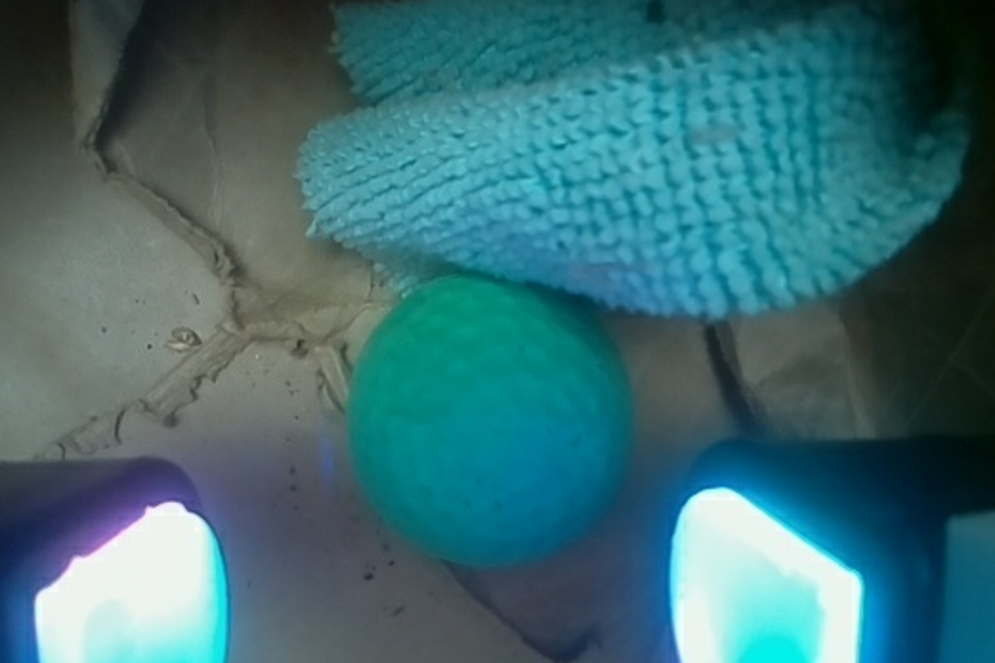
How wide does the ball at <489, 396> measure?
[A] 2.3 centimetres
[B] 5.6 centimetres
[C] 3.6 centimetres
C
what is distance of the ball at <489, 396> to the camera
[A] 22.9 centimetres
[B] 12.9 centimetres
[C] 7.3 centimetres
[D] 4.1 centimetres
C
